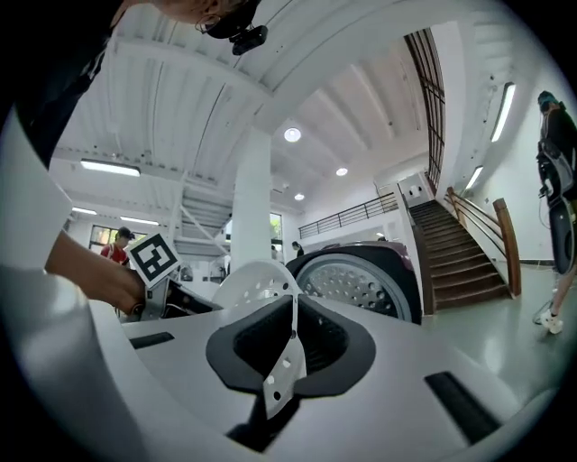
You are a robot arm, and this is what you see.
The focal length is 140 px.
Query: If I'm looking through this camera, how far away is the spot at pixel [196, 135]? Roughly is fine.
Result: 1.4 meters
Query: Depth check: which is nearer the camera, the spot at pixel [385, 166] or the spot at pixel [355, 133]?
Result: the spot at pixel [355, 133]
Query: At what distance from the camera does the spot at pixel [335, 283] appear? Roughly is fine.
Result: 0.2 meters
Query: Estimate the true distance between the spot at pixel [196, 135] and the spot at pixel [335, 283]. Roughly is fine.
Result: 2.3 meters
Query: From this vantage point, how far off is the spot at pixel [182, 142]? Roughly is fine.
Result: 1.4 meters
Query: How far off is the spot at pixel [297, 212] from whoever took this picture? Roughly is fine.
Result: 8.2 meters
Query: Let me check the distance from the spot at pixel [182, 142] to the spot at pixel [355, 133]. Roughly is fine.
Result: 5.2 meters
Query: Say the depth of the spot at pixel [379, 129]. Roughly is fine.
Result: 3.9 meters
